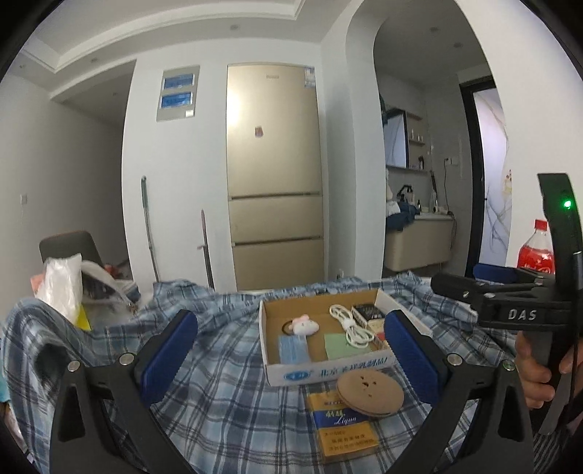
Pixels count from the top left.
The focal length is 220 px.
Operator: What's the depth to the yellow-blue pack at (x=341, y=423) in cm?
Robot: 16.3
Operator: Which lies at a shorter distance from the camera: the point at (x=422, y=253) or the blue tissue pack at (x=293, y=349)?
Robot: blue tissue pack at (x=293, y=349)
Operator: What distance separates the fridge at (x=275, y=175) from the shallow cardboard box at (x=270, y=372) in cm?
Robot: 105.8
